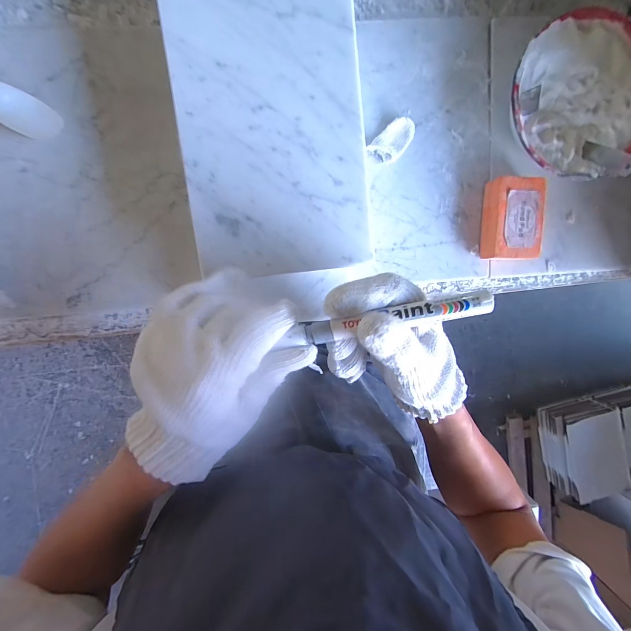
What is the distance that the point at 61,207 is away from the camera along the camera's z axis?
1.096ft

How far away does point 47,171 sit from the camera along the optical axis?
331 millimetres

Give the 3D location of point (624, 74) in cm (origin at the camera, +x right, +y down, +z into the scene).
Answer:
(33.4, -26.0, 31.6)

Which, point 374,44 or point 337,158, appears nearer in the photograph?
point 337,158

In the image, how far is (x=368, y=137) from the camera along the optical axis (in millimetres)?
353

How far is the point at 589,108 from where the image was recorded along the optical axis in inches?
12.66

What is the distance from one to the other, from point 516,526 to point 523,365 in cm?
126.6

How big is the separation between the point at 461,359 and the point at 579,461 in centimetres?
54.2

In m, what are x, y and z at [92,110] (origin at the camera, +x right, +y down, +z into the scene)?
(-0.250, -0.230, 0.327)

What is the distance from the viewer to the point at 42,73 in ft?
1.041

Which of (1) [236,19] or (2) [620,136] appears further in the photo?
(2) [620,136]

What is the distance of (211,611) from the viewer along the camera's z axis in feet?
0.468

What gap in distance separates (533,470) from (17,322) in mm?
1702

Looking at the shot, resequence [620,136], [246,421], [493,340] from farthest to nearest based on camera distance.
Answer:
[493,340] > [620,136] > [246,421]

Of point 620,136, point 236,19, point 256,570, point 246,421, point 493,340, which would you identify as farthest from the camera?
point 493,340

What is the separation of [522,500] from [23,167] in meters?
0.649

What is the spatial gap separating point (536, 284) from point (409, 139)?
0.861 feet

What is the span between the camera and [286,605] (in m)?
0.135

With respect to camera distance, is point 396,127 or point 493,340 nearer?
point 396,127

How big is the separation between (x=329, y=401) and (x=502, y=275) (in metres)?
0.282

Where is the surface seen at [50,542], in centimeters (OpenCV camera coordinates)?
(-20.6, 17.6, 22.7)

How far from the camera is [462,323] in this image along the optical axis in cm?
125.7

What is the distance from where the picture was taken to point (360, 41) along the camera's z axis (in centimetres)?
33.9
